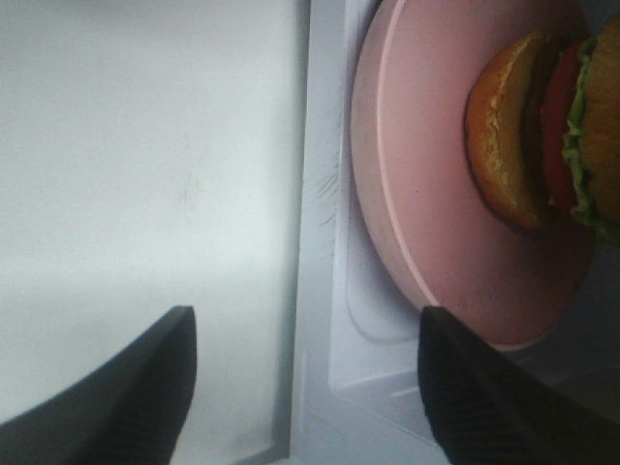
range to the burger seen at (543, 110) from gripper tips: 19.3 centimeters
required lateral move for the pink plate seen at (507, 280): Right
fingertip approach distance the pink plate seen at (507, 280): 14.8 centimeters
